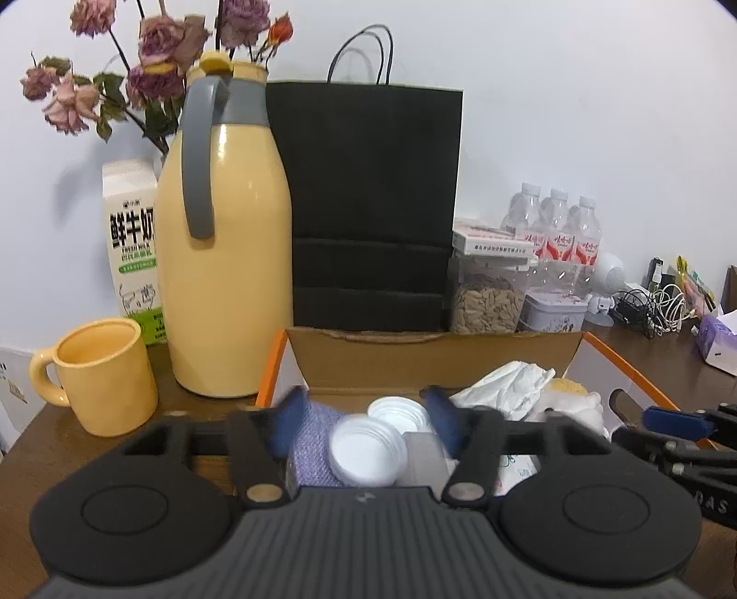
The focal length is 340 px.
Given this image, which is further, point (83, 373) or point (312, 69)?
point (312, 69)

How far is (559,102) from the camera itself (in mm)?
450

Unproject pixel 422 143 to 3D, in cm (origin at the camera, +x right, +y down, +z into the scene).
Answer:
(6.6, -19.3, 36.9)

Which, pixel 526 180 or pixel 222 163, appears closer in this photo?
pixel 222 163

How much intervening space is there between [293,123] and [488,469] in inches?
15.94

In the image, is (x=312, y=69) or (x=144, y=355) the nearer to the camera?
(x=144, y=355)

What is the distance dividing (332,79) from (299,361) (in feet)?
1.328

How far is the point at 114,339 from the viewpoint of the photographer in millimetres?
273

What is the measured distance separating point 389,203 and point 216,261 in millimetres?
221

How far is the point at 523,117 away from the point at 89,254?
31.45 inches

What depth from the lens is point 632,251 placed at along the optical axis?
1.866 ft

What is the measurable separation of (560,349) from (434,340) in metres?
0.153

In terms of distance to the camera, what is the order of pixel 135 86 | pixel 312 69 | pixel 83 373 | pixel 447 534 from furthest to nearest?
pixel 312 69
pixel 135 86
pixel 83 373
pixel 447 534

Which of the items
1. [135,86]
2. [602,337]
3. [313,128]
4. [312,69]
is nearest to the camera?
[135,86]

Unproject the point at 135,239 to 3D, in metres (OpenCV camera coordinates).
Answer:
(-0.267, -0.079, 0.328)

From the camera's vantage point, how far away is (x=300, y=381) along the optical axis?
0.303 meters

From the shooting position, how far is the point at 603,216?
21.12 inches

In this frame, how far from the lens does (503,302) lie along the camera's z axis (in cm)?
43.4

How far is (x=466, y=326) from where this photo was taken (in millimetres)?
451

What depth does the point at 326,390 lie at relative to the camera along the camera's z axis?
1.068ft

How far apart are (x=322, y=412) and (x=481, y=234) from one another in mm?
293

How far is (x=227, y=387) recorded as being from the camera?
0.300m

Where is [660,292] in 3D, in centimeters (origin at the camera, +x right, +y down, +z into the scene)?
(62.6, -3.2, 53.2)
